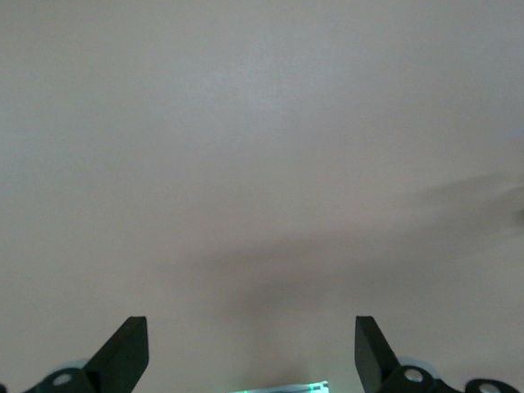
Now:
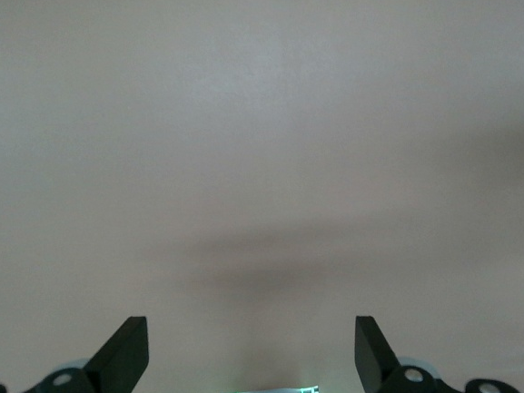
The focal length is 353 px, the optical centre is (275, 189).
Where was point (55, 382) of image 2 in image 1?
on the gripper
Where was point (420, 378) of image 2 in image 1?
on the gripper
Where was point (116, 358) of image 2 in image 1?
on the gripper
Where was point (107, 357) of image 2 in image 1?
on the gripper
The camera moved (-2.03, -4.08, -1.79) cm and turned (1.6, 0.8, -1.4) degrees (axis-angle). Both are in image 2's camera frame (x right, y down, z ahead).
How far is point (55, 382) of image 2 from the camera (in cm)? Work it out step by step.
Match in image 1: it moves with the camera, so can't triangulate
Depth ≈ 10.1 cm
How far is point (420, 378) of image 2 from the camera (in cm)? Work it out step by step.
Match in image 1: it moves with the camera, so can't triangulate
Depth ≈ 10.3 cm
